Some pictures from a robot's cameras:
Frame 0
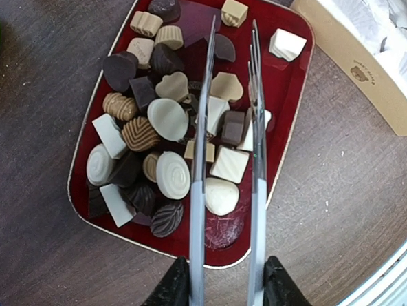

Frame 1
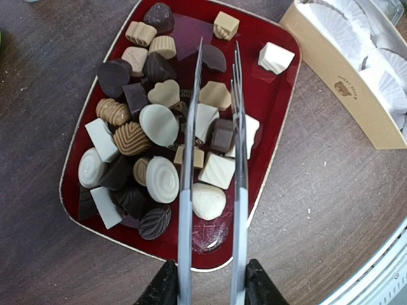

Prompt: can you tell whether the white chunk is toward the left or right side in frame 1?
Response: Right

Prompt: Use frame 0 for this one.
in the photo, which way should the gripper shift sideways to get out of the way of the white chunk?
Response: Right

